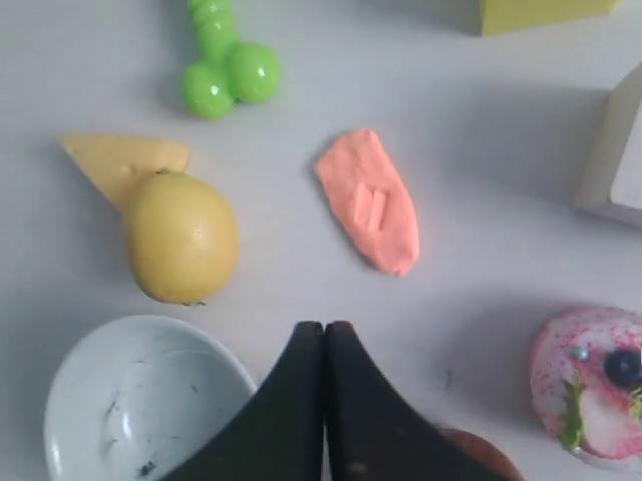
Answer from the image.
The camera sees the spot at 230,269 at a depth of 27.0 cm.
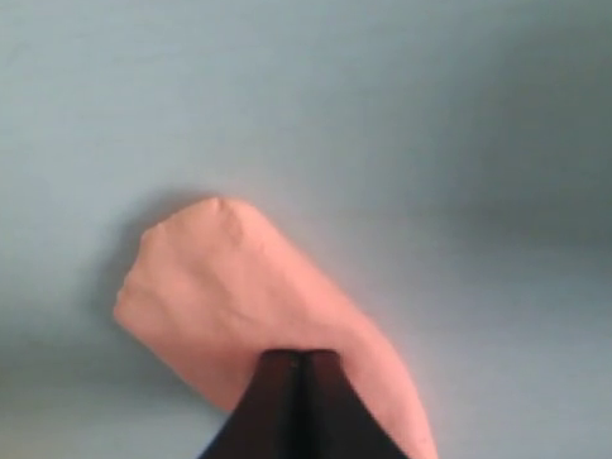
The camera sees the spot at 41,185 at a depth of 11.3 cm.
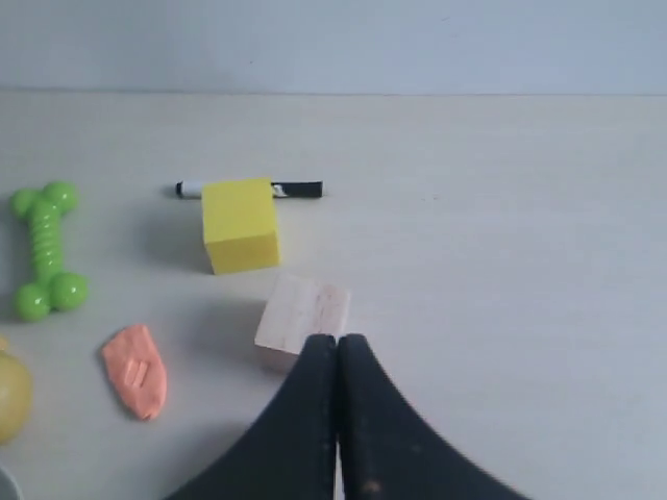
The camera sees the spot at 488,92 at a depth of 61.1 cm.
